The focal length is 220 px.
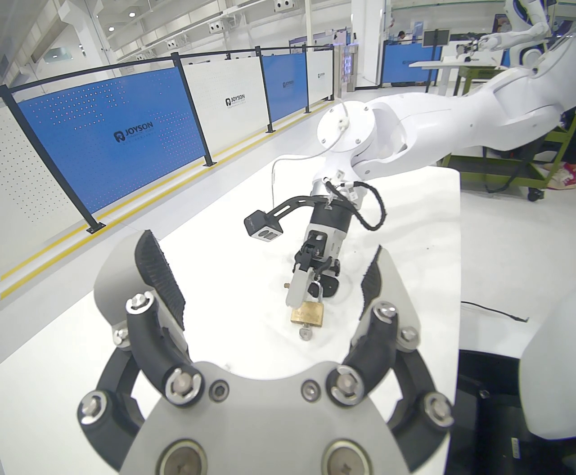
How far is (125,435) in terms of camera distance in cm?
5.4

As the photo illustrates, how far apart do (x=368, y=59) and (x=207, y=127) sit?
12.440 feet

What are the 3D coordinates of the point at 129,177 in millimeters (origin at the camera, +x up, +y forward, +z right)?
(594, 2013, -1371)

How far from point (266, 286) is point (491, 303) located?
1138mm

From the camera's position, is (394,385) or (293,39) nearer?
(394,385)

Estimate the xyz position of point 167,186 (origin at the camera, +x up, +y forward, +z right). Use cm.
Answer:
(58.5, 235.0, -115.9)

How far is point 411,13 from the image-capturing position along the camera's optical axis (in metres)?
3.755

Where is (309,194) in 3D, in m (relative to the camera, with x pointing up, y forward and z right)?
(0.126, 0.595, 0.101)

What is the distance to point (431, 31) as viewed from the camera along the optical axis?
123.56 inches

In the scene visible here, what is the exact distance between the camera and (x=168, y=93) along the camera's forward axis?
2.067 meters

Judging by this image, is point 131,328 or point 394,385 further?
point 394,385

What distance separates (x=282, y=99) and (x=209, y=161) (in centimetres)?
192.3

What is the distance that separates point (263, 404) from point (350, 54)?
5.792 m

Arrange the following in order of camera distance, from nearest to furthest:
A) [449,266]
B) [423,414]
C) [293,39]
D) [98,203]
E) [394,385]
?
[423,414]
[394,385]
[449,266]
[98,203]
[293,39]

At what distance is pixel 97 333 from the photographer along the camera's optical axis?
341mm

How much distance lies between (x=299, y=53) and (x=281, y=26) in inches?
65.73

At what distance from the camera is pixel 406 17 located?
3.840 meters

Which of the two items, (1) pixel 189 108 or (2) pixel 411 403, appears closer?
(2) pixel 411 403

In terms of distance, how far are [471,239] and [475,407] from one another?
1089mm

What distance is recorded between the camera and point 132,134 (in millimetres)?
1920

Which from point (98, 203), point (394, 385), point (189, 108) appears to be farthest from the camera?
point (189, 108)

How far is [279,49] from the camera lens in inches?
133.07

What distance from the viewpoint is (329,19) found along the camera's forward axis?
13.555 ft
